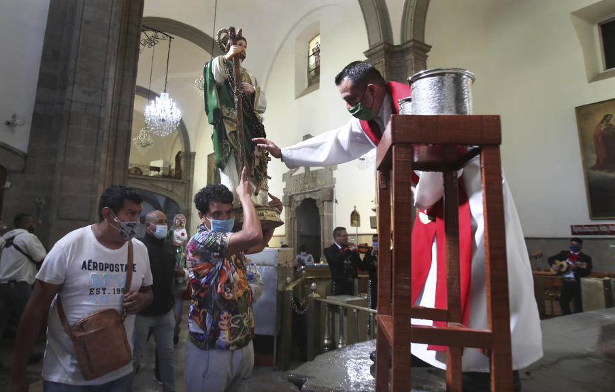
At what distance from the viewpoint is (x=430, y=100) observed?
103cm

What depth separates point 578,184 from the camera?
332 inches

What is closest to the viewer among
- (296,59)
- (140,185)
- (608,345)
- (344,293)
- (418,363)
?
(418,363)

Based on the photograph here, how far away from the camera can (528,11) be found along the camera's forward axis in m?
9.37

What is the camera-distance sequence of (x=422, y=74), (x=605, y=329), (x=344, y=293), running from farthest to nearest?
1. (x=344, y=293)
2. (x=605, y=329)
3. (x=422, y=74)

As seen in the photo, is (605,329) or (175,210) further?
(175,210)

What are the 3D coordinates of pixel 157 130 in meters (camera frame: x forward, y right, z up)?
(14.22, -5.86, 2.55)

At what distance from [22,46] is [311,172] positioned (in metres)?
9.32

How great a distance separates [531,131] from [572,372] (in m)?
9.25

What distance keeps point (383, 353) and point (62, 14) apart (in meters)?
6.66

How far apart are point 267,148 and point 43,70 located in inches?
208

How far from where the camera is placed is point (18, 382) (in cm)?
172

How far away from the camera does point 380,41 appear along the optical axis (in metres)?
9.30

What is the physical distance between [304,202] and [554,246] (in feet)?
27.7

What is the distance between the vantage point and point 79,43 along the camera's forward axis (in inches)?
192

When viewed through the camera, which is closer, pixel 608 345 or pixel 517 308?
pixel 517 308

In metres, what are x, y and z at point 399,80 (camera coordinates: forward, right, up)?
(9.28, 2.35, 2.96)

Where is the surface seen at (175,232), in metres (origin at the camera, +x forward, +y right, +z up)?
(5.43, -1.97, -0.55)

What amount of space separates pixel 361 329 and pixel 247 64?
14.1 metres

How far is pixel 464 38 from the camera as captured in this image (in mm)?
10299

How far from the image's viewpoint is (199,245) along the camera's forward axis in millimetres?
1888

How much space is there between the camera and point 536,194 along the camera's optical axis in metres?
9.02

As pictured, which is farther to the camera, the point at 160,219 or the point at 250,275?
the point at 160,219
